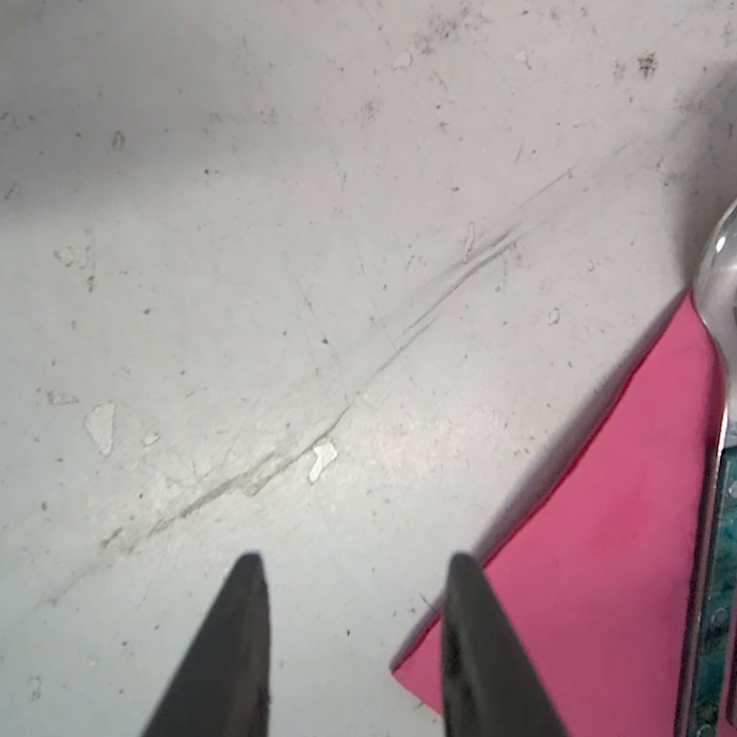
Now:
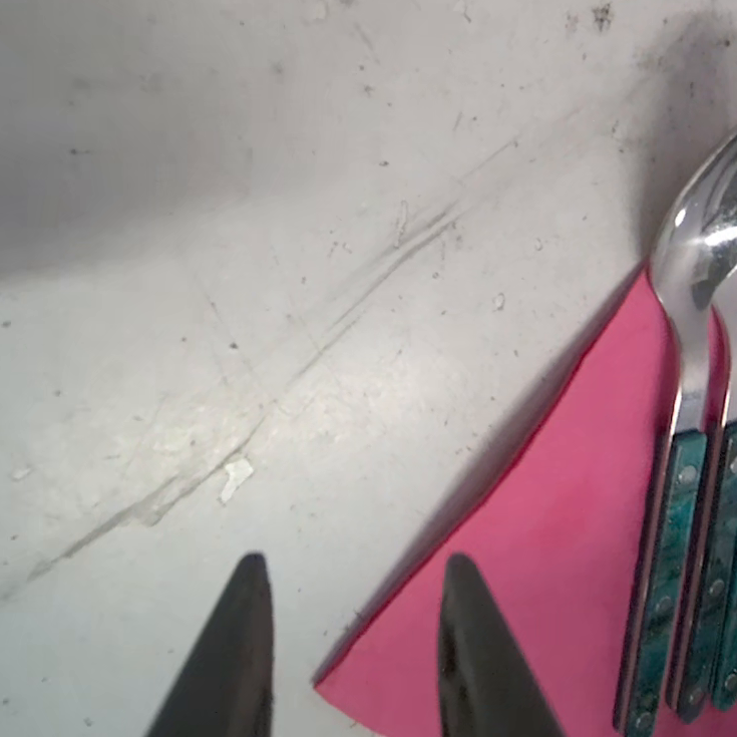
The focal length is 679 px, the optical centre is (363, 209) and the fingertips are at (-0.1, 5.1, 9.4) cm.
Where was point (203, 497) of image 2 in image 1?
[294, 475]
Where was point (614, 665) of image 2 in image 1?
[673, 675]
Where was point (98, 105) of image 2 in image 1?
[227, 134]
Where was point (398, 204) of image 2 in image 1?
[467, 224]
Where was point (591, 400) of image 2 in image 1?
[642, 413]
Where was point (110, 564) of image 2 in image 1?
[216, 527]
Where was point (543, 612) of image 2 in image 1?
[601, 616]
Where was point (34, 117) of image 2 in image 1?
[178, 143]
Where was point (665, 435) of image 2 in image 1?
[714, 450]
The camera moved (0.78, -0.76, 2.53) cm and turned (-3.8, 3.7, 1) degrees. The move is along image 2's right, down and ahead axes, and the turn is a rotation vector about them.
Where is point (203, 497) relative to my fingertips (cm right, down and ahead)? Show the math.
Match in image 1: (294, 475)
Lens distortion: small
Without the rotation = (294, 475) rotated by (3.8, -3.7, -1) degrees = (256, 428)
Disparity in y = 428 - 497 = -69 px
Pixels from centre = 428 - 209 = 219 px
Depth = (focal length * move down - pixels from centre * move ahead) / disparity = (679 * (-0.76) - 219 * 2.53) / (-69) = (-516.04 - 554.07) / (-69) = -1070.11 / (-69) = 15.5 cm
Right of the camera ≈ -3.7 cm
Down from the camera ≈ 6.2 cm
Offset = (right, down, depth) - fingertips = (-3.7, 6.2, 15.5) - (-0.1, 5.1, 9.4) = (-3.6, 1.1, 6.1) cm
Between the fingers? no
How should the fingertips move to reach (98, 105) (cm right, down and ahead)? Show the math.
Match in image 1: (227, 134)
Lens distortion: small
Without the rotation = (227, 134) rotated by (3.8, -3.7, -1) degrees = (177, 89)
Disparity in x = 177 - 98 = 79 px
Pixels from centre = 177 - 363 = -186 px
Depth = (focal length * move right - pixels from centre * move ahead) / disparity = (679 * 0.78 - (-186) * 2.53) / 79 = (529.62 - (-470.58)) / 79 = 1000.2 / 79 = 12.7 cm
Right of the camera ≈ -4.9 cm
Down from the camera ≈ -1.8 cm
Offset = (right, down, depth) - fingertips = (-4.9, -1.8, 12.7) - (-0.1, 5.1, 9.4) = (-4.8, -6.9, 3.3) cm
Between the fingers? no
